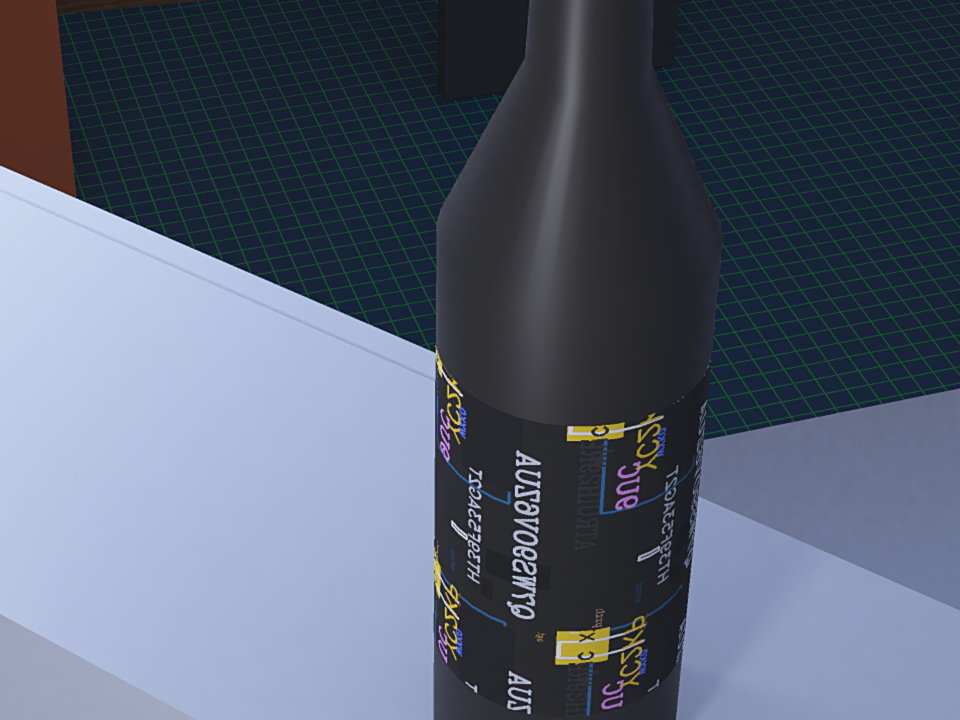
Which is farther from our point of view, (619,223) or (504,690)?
(504,690)

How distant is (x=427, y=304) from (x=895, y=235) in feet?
2.26

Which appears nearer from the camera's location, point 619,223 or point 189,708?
point 619,223

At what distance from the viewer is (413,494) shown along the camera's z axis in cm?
82.6

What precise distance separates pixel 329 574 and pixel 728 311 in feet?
8.14

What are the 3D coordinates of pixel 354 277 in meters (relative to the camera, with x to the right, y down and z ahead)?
(-0.174, -0.114, 3.286)

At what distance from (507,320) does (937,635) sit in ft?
0.80

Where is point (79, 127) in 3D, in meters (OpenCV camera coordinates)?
(-0.602, -0.350, 3.573)

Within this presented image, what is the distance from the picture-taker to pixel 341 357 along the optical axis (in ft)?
2.90

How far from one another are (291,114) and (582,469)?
9.918ft

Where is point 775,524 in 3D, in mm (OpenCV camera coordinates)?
(197, 110, 1586)

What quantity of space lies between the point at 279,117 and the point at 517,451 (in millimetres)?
3014

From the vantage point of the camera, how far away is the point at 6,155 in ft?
10.91

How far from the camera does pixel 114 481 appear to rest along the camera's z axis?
0.83 meters

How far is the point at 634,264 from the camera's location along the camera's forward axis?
599mm

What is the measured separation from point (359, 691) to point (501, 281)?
0.651 ft

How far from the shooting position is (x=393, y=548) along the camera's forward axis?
80.4 centimetres

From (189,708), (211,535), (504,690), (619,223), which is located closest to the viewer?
(619,223)

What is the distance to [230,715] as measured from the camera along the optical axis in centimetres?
74.3

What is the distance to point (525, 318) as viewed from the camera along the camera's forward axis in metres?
0.60

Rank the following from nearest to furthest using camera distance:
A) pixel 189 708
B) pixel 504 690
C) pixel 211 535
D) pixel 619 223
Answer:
pixel 619 223
pixel 504 690
pixel 189 708
pixel 211 535

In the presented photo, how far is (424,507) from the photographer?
821 mm
